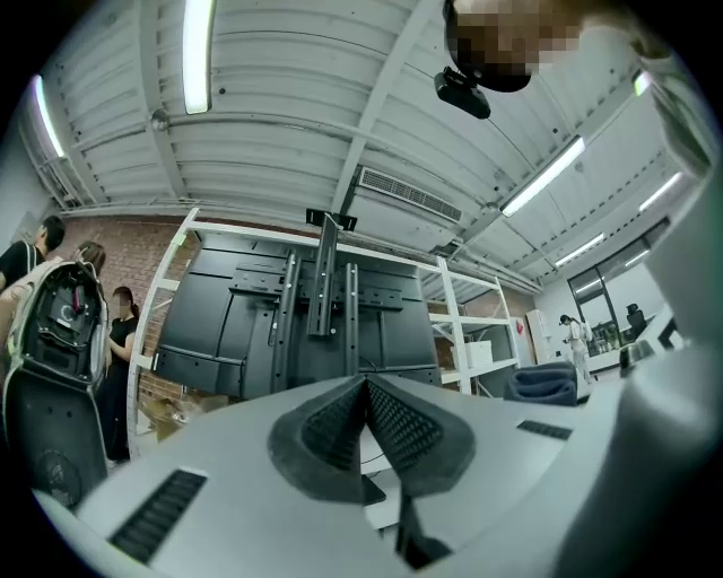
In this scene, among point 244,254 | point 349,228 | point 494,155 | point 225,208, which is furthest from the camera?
point 225,208

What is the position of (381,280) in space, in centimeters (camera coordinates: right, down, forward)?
(9.0, -4.7, 84.0)

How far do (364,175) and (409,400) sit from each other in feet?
5.660

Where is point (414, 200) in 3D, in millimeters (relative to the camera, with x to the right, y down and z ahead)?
(519, -917, 1587)

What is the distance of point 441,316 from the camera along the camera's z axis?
3.855 ft

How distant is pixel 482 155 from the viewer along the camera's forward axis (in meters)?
1.277

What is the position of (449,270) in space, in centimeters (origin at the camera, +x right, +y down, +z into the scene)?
(129.6, -29.8, 241.0)

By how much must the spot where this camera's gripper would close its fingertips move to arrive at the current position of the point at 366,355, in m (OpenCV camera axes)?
(0.005, 0.197, 0.522)

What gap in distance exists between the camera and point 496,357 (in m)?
1.614

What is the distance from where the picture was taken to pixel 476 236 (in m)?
2.101

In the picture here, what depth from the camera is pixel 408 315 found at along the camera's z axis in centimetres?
78.6

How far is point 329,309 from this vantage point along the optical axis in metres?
0.590

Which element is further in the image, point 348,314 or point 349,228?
point 349,228

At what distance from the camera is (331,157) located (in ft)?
4.717

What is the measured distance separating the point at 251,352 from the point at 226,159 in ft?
6.943

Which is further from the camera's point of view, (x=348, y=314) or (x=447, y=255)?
(x=447, y=255)

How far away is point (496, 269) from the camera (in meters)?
2.515

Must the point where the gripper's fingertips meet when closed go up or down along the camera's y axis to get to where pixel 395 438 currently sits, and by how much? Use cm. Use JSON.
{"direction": "down", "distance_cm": 2.6}

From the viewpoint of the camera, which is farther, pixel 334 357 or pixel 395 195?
pixel 395 195

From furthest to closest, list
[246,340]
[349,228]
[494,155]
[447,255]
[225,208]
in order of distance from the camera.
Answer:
[447,255]
[225,208]
[494,155]
[349,228]
[246,340]

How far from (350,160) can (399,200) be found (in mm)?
609

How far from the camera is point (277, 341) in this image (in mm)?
450

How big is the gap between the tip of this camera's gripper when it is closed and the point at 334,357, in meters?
0.500

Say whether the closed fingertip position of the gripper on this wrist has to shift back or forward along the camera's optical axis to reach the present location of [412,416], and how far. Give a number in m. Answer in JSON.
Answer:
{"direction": "back", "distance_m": 0.044}

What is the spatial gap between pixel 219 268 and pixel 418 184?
1964 mm

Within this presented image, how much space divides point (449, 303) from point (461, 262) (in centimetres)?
146.4

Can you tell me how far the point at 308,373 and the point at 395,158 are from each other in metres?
1.904
